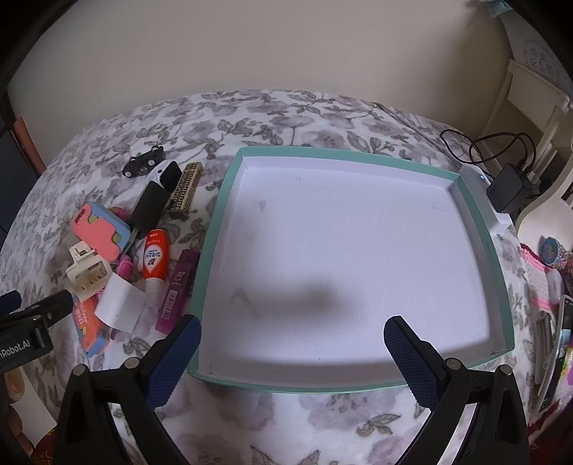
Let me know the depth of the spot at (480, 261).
18.3 cm
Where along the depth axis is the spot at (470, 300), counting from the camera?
16.6 cm
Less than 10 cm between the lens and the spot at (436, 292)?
nope
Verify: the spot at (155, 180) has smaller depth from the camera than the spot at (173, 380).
nope
